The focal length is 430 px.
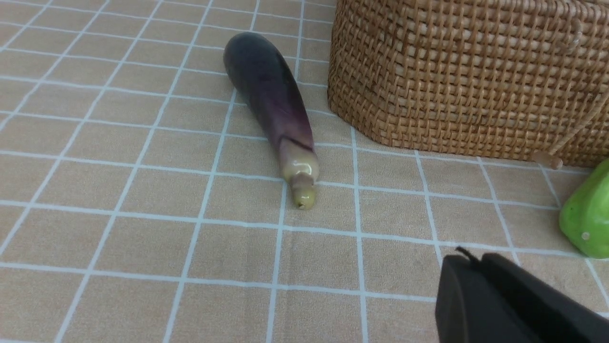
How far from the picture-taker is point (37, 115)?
316mm

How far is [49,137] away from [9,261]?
10.4 centimetres

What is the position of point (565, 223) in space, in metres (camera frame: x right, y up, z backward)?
(0.167, -0.030, -0.281)

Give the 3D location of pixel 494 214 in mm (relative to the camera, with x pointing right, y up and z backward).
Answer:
(129, -26, -298)

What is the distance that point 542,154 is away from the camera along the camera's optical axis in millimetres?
320

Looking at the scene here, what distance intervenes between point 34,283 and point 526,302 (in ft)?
0.756

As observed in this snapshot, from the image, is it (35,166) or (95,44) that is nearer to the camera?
(35,166)

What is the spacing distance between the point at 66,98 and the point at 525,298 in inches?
13.66

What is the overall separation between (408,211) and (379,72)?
3.82 inches

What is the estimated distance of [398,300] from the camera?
0.788 feet

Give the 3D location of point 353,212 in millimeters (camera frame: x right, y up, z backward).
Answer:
(30, -24, -284)

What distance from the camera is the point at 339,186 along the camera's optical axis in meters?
0.301

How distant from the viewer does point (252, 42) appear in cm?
35.9

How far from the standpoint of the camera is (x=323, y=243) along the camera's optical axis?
263 millimetres

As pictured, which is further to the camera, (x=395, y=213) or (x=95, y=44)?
(x=95, y=44)

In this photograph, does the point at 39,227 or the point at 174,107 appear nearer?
the point at 39,227

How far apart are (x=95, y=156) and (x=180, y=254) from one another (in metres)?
0.104

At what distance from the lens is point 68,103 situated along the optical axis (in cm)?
33.0

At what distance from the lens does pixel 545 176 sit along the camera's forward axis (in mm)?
334

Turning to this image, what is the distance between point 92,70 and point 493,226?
0.339 m

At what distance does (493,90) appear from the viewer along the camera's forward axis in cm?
28.6
